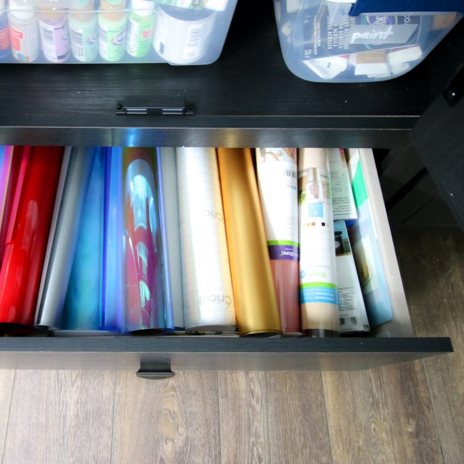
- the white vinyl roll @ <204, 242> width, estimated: 6 centimetres.
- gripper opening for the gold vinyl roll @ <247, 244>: 5 centimetres.
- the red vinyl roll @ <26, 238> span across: 6 centimetres.
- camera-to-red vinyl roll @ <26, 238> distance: 89 centimetres.
